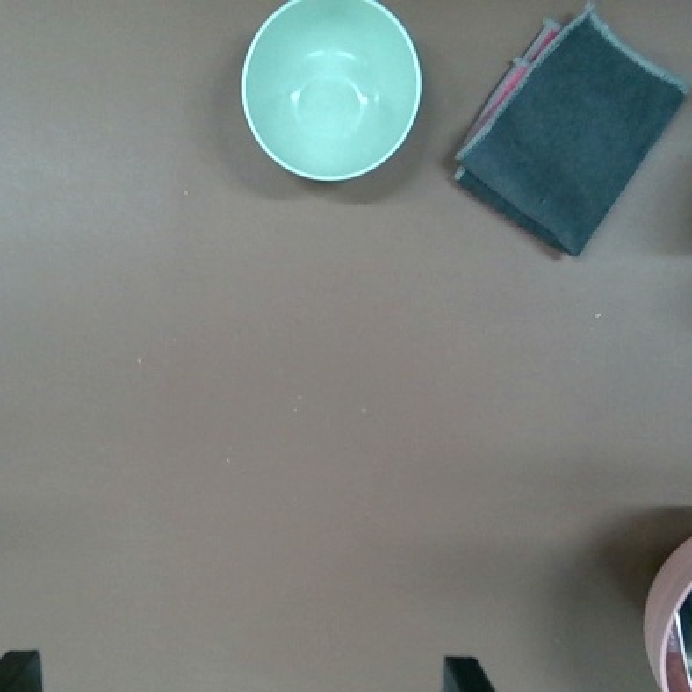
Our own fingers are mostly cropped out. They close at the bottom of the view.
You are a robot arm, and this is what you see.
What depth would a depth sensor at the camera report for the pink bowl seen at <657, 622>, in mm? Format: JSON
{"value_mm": 500}
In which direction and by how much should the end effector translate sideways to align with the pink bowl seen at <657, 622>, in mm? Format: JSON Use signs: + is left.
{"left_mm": -285}
